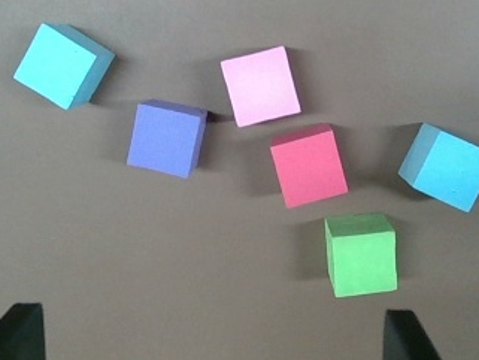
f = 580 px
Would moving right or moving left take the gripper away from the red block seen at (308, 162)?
left
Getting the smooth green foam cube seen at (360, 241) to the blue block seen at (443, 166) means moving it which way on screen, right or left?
right
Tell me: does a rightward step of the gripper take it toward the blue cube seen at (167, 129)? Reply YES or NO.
NO
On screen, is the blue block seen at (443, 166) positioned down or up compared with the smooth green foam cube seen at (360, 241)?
up
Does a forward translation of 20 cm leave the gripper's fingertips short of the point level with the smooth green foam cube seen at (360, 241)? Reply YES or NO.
YES
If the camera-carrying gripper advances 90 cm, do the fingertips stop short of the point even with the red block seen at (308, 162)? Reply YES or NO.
NO
